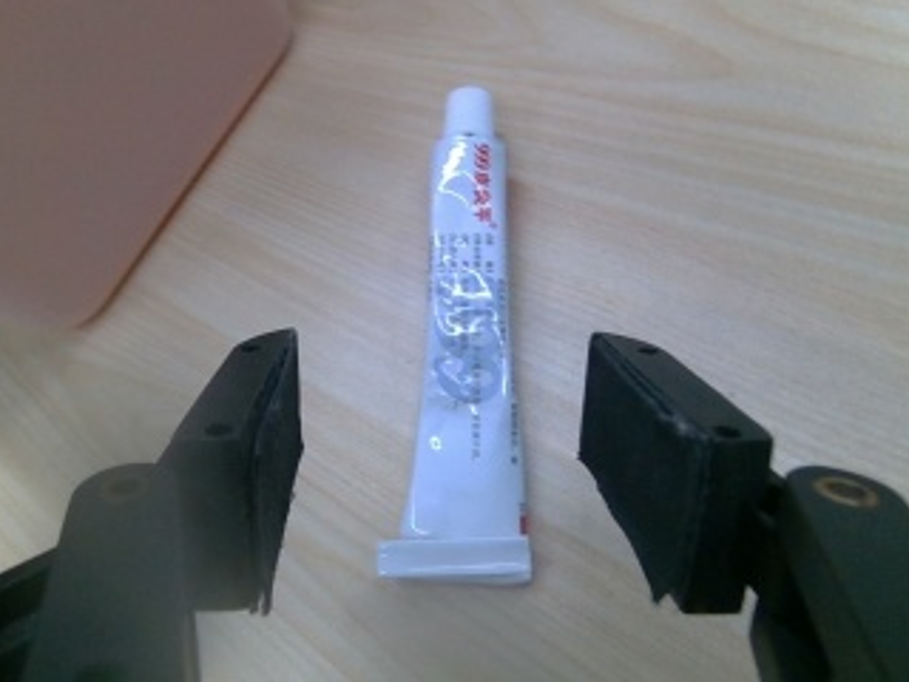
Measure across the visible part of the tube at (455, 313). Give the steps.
Real span ≈ 12.8 cm
Edges: (455, 89), (455, 578)
Apparent span = 578 − 89 = 489 px
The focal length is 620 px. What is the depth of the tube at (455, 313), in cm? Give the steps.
Distance = focal length × real span / apparent span = 620 × 12.8 / 489 = 16.2 cm
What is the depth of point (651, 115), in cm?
17.1
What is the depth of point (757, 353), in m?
0.142
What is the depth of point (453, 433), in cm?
14.6
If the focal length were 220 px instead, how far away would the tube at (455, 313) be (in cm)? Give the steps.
Distance = focal length × real span / apparent span = 220 × 12.8 / 489 = 5.8 cm
